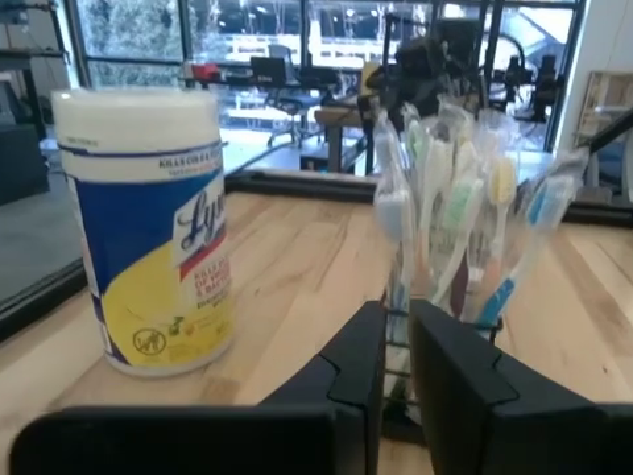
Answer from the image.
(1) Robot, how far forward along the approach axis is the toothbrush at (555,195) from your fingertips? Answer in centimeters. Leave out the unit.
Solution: 11.2
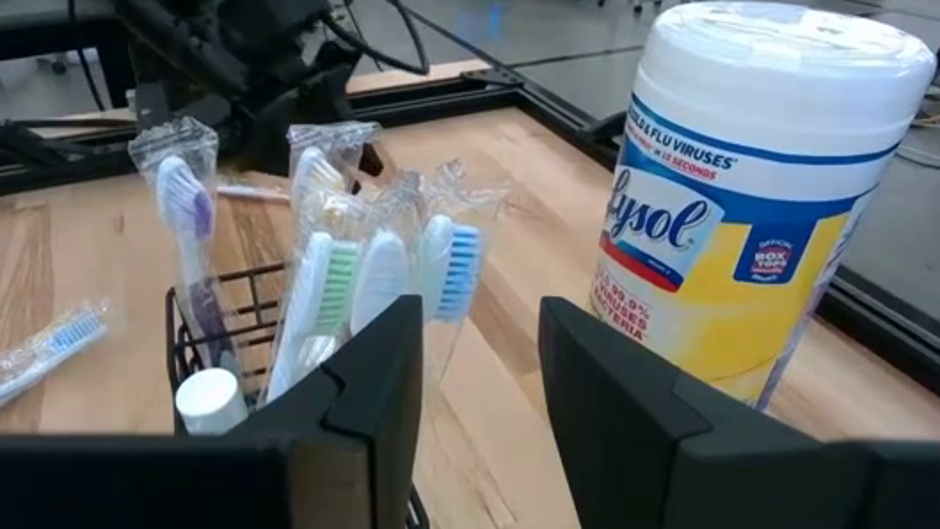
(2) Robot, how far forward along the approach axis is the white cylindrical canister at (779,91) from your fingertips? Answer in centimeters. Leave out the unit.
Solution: 11.3
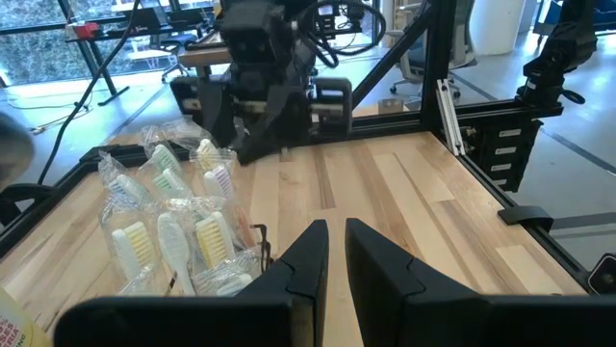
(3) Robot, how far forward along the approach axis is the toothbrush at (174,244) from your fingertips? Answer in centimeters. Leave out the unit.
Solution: 4.9
